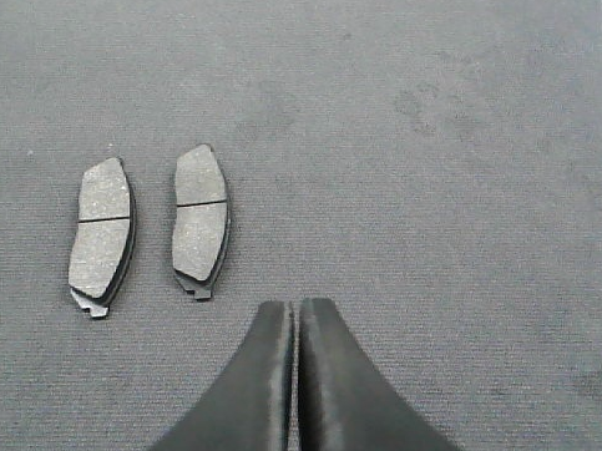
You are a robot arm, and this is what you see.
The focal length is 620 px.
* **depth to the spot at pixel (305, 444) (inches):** 4
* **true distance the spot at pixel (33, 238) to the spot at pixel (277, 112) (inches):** 8
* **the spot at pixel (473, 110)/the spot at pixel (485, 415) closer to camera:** spot at pixel (485, 415)
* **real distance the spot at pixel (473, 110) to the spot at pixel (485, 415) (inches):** 9
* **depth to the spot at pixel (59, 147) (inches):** 17
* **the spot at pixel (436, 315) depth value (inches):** 15
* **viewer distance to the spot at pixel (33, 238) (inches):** 16
